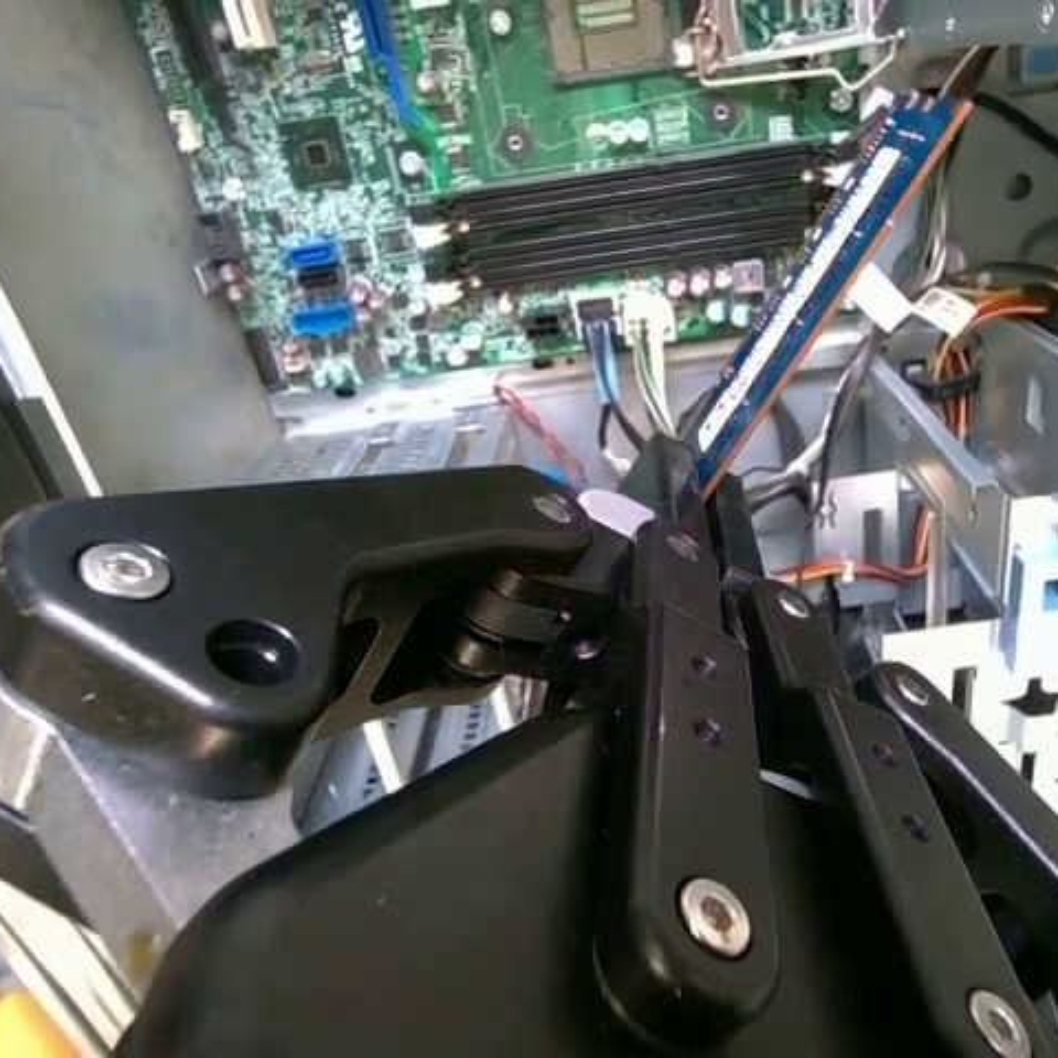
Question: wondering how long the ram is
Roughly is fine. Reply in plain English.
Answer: The estimated length of the ram is 0.07 metres.

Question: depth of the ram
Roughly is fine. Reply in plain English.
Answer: The scene depth at the ram is 0.14 metres.

